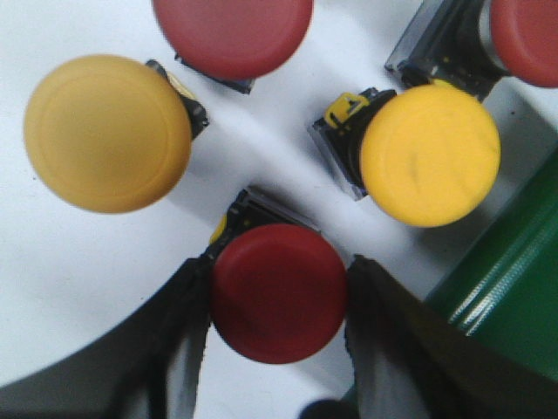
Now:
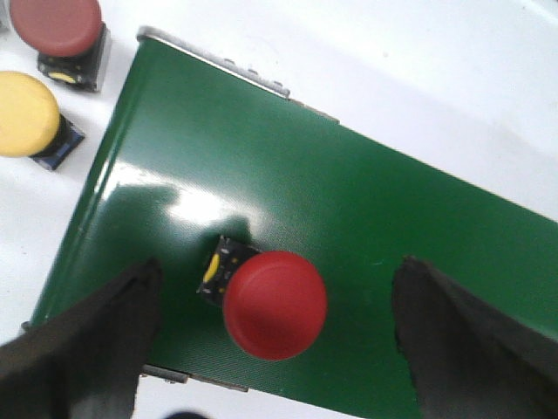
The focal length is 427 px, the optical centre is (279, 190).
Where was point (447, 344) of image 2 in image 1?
on the gripper
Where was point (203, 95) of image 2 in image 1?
out of view
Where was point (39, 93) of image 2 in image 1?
[491, 139]
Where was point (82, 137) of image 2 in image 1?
hidden
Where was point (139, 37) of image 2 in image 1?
out of view
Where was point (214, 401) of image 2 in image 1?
out of view
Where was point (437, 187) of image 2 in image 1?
out of view
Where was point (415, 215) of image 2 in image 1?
out of view
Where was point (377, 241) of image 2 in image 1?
out of view
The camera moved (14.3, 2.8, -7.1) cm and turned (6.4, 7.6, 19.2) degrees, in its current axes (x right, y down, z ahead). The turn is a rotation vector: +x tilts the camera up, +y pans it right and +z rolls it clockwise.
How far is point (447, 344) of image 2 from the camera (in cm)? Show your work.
Match in image 1: it moves with the camera, so can't triangulate
Depth by eye ≈ 8.9 cm
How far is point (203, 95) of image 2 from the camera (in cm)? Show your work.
Match in image 1: out of view, so can't triangulate
Depth by eye ≈ 21.8 cm
